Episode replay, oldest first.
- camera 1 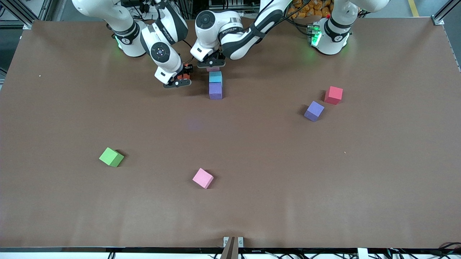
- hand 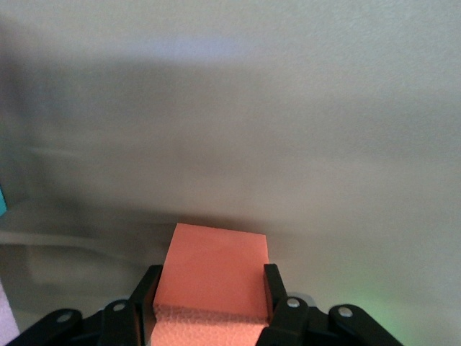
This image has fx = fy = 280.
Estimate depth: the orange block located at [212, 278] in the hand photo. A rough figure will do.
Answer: 14 centimeters
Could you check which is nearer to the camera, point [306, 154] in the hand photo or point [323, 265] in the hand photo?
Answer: Point [306, 154] in the hand photo
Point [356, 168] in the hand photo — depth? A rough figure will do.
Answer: 16 centimeters
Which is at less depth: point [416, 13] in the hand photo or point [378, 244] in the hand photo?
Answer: Point [416, 13] in the hand photo
